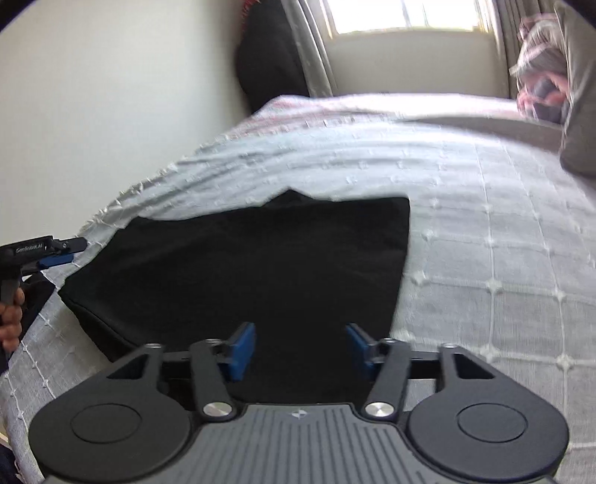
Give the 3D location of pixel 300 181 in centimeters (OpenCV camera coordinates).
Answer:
(-0.3, -14.0, 47.0)

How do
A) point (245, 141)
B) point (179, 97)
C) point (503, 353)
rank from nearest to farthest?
point (503, 353) → point (245, 141) → point (179, 97)

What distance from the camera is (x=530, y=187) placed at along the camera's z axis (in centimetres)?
30.9

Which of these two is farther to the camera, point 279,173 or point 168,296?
point 279,173

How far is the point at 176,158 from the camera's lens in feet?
4.960

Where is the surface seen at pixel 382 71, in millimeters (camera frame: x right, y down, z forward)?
(668, -1576, 1818)

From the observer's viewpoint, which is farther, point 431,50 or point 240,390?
point 431,50

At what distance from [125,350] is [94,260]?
267 millimetres

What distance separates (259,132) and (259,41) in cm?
144.5

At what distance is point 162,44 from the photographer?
1.167m

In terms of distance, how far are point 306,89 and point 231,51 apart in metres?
0.721

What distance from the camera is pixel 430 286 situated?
0.231 meters

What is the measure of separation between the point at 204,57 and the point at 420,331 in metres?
2.155

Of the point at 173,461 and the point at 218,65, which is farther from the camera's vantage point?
the point at 218,65

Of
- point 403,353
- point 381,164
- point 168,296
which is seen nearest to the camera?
point 403,353

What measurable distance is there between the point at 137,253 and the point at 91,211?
1058 millimetres

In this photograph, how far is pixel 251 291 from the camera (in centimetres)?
27.7

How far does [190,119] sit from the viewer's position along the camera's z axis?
1546 mm

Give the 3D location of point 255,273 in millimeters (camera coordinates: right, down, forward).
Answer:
(-50, 13, 296)

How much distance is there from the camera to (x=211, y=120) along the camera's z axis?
1708 mm

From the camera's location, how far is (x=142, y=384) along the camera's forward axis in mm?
60

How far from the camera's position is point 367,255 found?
0.910ft

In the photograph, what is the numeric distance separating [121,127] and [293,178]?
4.232ft
